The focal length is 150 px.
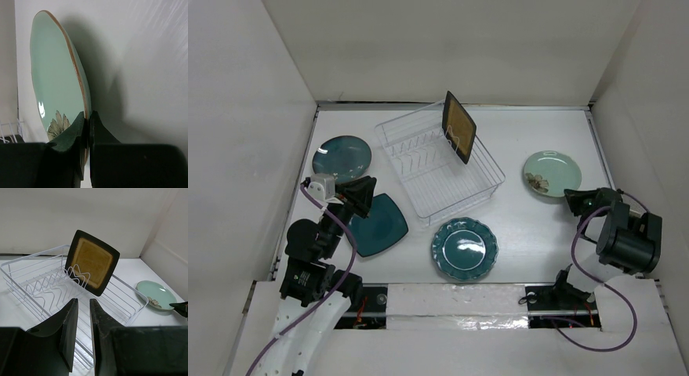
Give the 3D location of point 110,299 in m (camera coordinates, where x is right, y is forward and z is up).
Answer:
(0.068, 0.647, -0.073)

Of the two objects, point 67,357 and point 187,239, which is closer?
point 67,357

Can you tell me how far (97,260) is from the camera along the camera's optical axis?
0.543 m

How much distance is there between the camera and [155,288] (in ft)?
2.603

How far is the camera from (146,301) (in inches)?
26.16

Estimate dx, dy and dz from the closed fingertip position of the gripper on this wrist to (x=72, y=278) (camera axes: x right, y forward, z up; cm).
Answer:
(-7.9, 47.8, 3.4)

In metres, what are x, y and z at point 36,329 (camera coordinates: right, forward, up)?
(-0.028, 0.073, -0.023)

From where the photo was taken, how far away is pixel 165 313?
2.250 ft

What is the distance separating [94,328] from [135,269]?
2.867 feet

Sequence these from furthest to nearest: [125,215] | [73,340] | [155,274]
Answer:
[155,274] → [125,215] → [73,340]

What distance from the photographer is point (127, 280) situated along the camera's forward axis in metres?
0.792

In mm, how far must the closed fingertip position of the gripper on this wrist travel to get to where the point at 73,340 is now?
43

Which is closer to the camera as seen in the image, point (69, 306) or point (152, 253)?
point (69, 306)

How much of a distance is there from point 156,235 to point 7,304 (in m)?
0.916

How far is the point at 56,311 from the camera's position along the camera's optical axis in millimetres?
517

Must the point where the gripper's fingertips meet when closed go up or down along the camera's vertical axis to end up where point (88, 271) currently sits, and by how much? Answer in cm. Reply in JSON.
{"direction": "up", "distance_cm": 5.7}

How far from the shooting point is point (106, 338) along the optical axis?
0.042 meters

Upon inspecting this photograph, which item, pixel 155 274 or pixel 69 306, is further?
pixel 155 274

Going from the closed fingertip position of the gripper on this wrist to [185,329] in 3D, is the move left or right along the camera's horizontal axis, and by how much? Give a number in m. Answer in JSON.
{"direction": "right", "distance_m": 0.031}

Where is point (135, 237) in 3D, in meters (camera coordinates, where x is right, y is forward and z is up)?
(0.255, 0.950, 0.273)

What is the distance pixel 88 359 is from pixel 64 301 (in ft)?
0.715

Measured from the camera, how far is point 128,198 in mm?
752

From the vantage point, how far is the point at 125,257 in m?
1.031

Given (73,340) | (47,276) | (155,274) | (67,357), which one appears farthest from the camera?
(155,274)

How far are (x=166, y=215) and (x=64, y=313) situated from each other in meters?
1.004

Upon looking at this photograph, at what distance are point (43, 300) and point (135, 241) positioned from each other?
2.277 ft

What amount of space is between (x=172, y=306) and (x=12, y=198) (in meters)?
0.775
